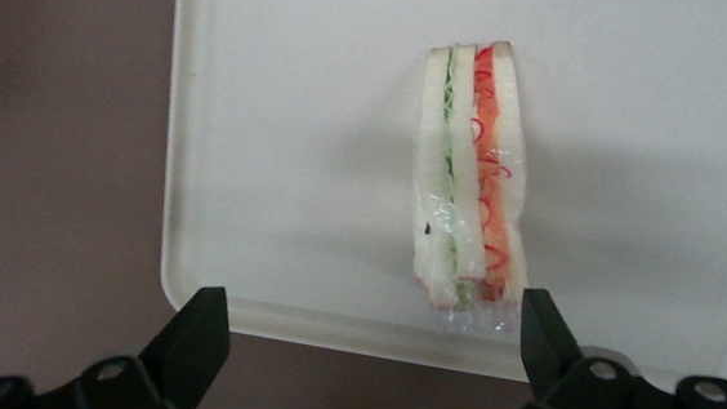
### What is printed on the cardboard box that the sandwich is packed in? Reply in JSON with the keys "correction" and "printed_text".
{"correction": "The sandwich is in clear plastic wrap, not a cardboard box.", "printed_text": null}

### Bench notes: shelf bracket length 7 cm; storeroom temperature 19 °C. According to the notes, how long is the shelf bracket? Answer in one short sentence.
The shelf bracket is 7 cm long.

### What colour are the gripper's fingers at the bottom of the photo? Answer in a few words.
Black

### Work out whether the sandwich at pixel (469, 185) or the tray at pixel (285, 78) is the more distant one. Reply in plain English.
The tray is deeper.

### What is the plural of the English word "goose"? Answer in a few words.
Geese

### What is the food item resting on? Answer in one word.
Tray

### What size is the sandwich at pixel (469, 185) along its longest edge in inches? Reply in plain English.
close to 5.4 inches

